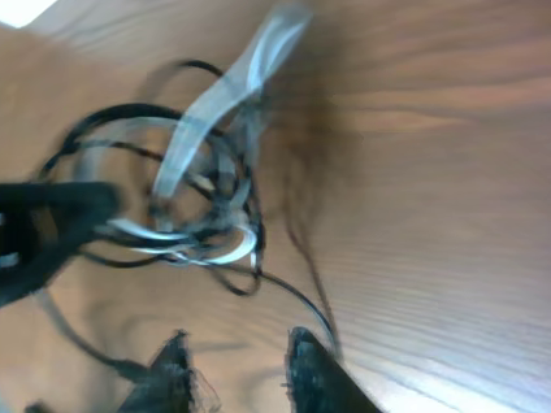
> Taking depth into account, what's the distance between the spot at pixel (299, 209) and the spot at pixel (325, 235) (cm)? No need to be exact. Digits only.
3
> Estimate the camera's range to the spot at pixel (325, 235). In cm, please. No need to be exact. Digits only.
33
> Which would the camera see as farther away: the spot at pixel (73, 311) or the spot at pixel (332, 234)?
spot at pixel (73, 311)
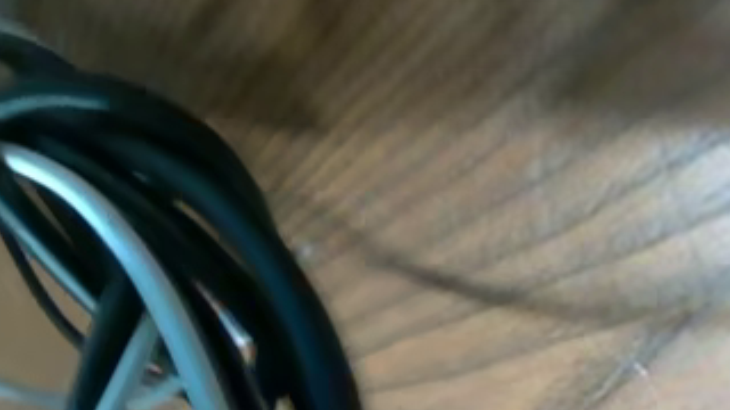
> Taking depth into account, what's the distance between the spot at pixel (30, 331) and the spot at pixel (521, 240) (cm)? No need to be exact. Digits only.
21
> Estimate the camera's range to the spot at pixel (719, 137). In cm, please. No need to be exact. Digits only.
11
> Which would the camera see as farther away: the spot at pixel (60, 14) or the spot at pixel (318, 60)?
spot at pixel (60, 14)
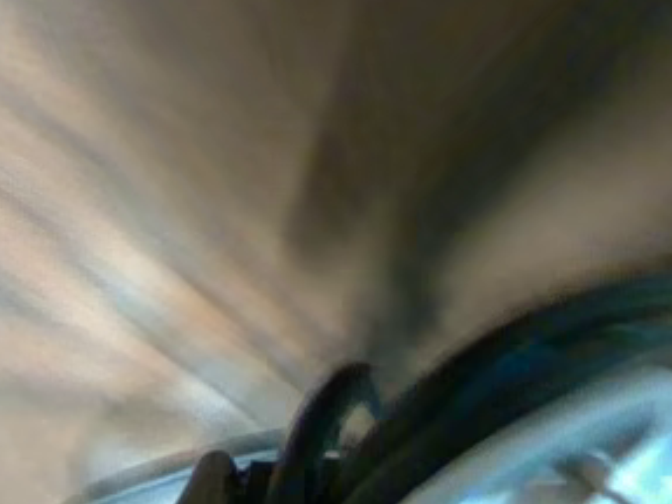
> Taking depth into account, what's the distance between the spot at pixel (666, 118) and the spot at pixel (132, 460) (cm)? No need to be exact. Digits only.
13
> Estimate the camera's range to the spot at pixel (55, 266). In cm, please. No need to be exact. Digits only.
10
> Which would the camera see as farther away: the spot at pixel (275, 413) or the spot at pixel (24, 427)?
spot at pixel (275, 413)
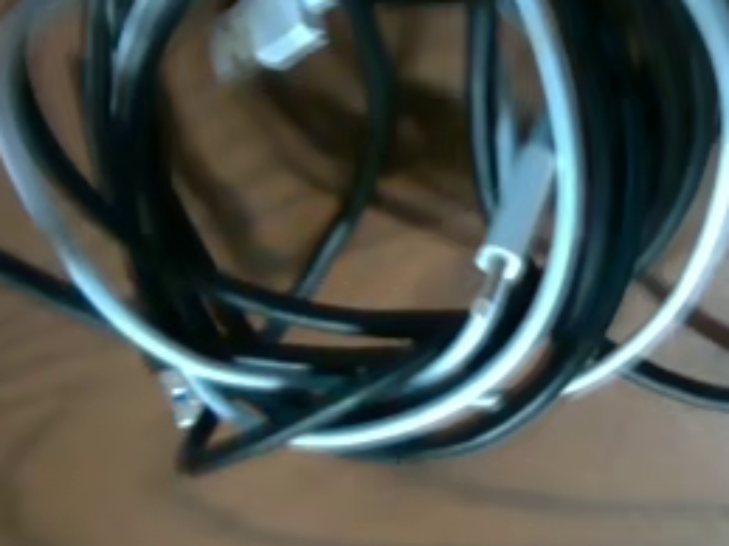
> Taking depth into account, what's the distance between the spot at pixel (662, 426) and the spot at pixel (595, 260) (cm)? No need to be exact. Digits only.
6
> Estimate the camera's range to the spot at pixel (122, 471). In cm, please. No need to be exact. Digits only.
31
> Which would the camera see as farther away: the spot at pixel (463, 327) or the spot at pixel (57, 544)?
spot at pixel (57, 544)
